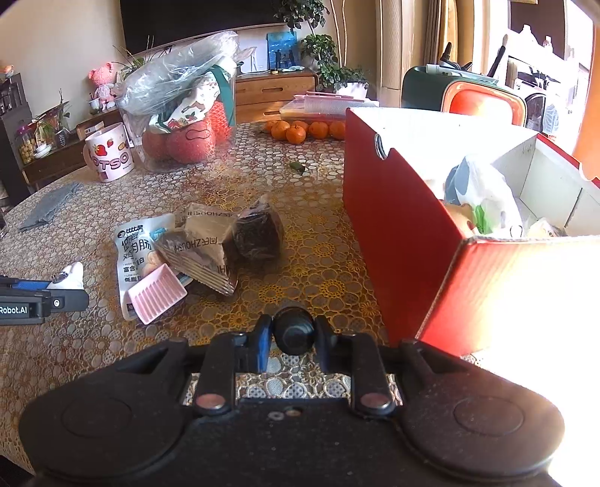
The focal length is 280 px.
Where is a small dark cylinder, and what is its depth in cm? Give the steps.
Location: (293, 332)
Edges: (290, 307), (296, 355)
Apparent size = √((296 - 290)² + (355 - 307)²) = 48 px
Actual size ≈ 2.2 cm
Distance from the camera = focal length × actual size / apparent size = 280 × 2.2 / 48 = 12.8 cm
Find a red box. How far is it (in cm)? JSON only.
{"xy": [405, 225], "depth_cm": 14.6}
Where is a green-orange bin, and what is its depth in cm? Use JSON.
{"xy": [461, 94], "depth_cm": 29.7}
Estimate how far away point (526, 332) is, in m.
0.16
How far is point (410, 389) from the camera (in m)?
0.07
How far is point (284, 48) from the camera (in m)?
1.50
